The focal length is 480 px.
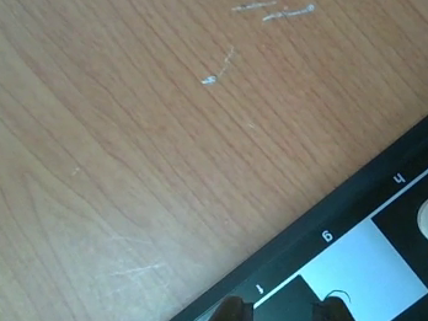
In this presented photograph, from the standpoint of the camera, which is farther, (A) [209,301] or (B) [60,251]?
(B) [60,251]

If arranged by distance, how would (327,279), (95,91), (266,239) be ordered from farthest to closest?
1. (95,91)
2. (266,239)
3. (327,279)

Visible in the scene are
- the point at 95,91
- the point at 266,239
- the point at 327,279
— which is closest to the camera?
the point at 327,279

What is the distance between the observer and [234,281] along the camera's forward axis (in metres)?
0.177

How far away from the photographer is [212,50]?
0.196 m

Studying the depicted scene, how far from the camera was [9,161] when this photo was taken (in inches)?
8.79

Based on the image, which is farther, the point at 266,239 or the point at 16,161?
the point at 16,161

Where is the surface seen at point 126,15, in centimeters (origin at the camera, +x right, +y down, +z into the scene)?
(-3.6, -6.1, 20.7)

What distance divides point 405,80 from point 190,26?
0.291ft

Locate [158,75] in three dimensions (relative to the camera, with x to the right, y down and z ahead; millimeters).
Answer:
(-22, -35, 203)

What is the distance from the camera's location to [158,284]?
0.667 feet

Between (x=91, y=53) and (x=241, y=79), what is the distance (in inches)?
2.62

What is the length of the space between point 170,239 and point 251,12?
0.097 m

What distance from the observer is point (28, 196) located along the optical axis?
8.68 inches

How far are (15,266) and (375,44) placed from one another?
0.178m

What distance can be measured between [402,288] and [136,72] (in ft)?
0.441

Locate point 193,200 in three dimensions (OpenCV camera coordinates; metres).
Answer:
(-0.008, 0.016, 0.199)

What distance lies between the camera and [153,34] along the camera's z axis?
203 mm

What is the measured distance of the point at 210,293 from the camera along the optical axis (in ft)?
0.590

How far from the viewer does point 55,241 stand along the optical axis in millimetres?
217

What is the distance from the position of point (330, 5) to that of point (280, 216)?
8.4 cm

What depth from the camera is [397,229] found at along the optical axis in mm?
159
